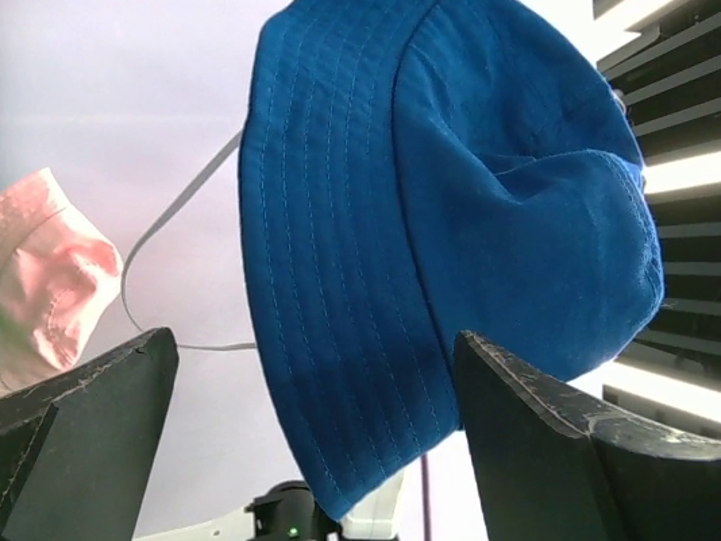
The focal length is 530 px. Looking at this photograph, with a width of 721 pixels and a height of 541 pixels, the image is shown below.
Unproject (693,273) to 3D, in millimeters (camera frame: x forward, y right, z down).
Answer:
(2126, 1298, 11)

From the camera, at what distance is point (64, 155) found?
0.743 metres

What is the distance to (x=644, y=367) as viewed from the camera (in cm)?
232.7

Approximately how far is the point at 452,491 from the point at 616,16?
2.326m

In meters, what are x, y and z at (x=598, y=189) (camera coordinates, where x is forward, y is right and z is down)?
(0.180, 0.079, -0.027)

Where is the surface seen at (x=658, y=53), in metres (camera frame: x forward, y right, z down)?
(2.256, 1.227, -0.897)

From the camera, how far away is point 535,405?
91mm

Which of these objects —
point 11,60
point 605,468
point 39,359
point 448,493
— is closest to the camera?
point 605,468

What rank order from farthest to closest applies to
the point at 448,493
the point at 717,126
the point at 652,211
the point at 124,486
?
the point at 652,211 → the point at 717,126 → the point at 448,493 → the point at 124,486

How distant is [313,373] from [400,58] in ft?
0.383

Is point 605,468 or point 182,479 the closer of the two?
point 605,468

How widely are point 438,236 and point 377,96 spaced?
0.054m

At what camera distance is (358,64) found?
18.8 centimetres

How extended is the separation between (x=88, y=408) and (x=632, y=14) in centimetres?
276.8

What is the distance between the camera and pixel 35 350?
1.870ft

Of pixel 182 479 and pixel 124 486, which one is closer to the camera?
pixel 124 486

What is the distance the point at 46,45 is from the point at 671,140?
2294 mm

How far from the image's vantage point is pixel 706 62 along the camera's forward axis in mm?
2043

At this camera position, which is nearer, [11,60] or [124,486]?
[124,486]

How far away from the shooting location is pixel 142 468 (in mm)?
121

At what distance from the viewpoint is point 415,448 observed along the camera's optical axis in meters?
0.158

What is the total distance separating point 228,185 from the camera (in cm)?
80.0

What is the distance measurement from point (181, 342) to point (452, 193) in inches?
27.31
